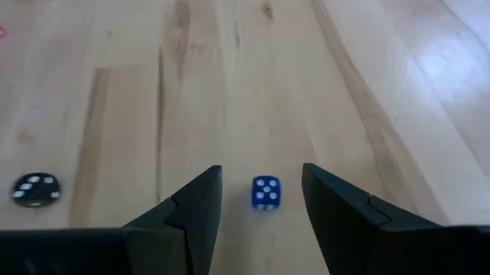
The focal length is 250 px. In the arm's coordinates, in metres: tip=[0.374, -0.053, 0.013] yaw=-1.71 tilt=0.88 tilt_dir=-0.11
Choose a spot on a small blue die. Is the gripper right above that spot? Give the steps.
Small blue die: at (266, 192)
Spot straight below the gripper: (266, 184)
Error right in the picture ~ -0.001 m
Error up in the picture ~ -0.003 m
Picture right, in the arm's axes = (cos(yaw), sin(yaw)) = (cos(-1.71), sin(-1.71)) = (-0.139, -0.990)
Picture up, in the arm's axes = (-sin(yaw), cos(yaw)) = (0.990, -0.139)
Move = error right * picture right + error up * picture up = -0.001 * (-0.139, -0.990) + (-0.003) * (0.990, -0.139) = (-0.003, 0.001) m
Target = tip + move = (0.374, -0.053) + (-0.003, 0.001) = (0.371, -0.052) m
Distance to move = sqrt((-0.003)**2 + 0.001**2) = 0.003 m
Lined up (within 0.02 m)? 0.003 < 0.02, so yes
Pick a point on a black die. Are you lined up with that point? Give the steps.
Black die: at (34, 189)
Spot straight below the gripper: (266, 184)
Error right in the picture ~ -0.111 m
Error up in the picture ~ -0.002 m
Picture right, in the arm's axes = (cos(yaw), sin(yaw)) = (cos(-1.71), sin(-1.71)) = (-0.139, -0.990)
Picture up, in the arm's axes = (-sin(yaw), cos(yaw)) = (0.990, -0.139)
Move = error right * picture right + error up * picture up = -0.111 * (-0.139, -0.990) + (-0.002) * (0.990, -0.139) = (0.013, 0.110) m
Target = tip + move = (0.374, -0.053) + (0.013, 0.110) = (0.387, 0.057) m
Distance to move = sqrt(0.013**2 + 0.110**2) = 0.111 m
Lined up (within 0.02 m)? 0.111 >= 0.02, so no
